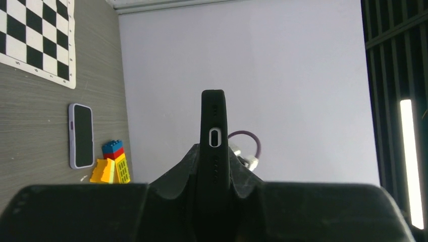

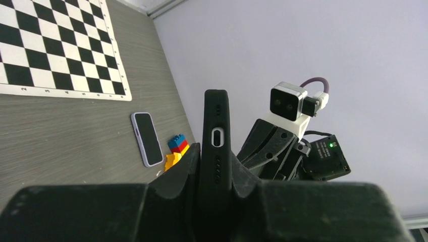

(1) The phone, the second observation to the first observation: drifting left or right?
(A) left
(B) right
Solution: (A)
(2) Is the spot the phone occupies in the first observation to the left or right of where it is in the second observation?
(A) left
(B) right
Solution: (A)
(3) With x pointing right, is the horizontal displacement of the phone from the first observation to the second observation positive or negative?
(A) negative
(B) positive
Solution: (B)
